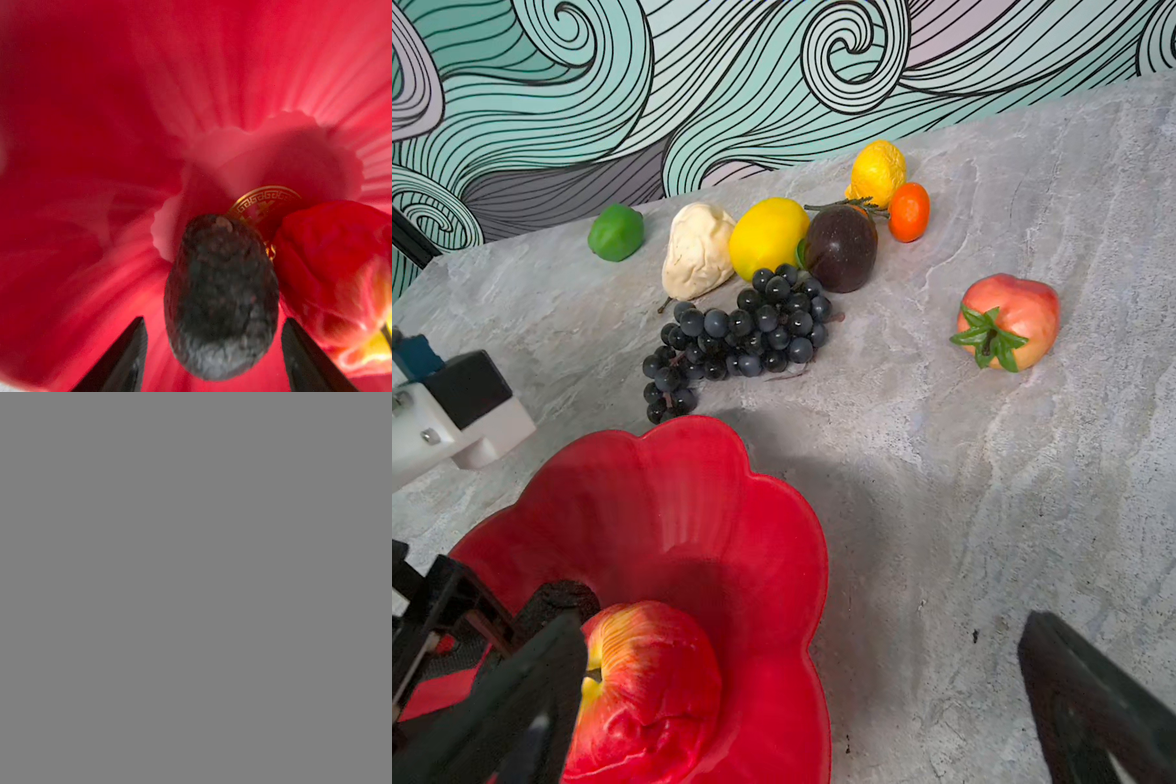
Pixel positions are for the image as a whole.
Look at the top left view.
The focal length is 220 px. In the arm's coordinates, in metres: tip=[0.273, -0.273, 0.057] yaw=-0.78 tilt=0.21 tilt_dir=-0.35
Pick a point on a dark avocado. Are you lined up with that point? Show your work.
Dark avocado: at (220, 298)
Where the gripper would land: (214, 324)
Gap right in the image ≈ 0.002 m
Gap up in the image ≈ 0.015 m
Image right, in the arm's axes = (cos(yaw), sin(yaw)) = (cos(-0.78), sin(-0.78)) = (0.711, -0.703)
Image up, in the arm's axes = (-sin(yaw), cos(yaw)) = (0.703, 0.711)
Move = gap right · image right + gap up · image up = 0.002 · (0.711, -0.703) + 0.015 · (0.703, 0.711) = (0.012, 0.009) m
Target = tip + move = (0.273, -0.273) + (0.012, 0.009) = (0.285, -0.264) m
Distance to move = √(0.012² + 0.009²) = 0.015 m
Lined up (within 0.02 m)? 0.015 < 0.02, so yes
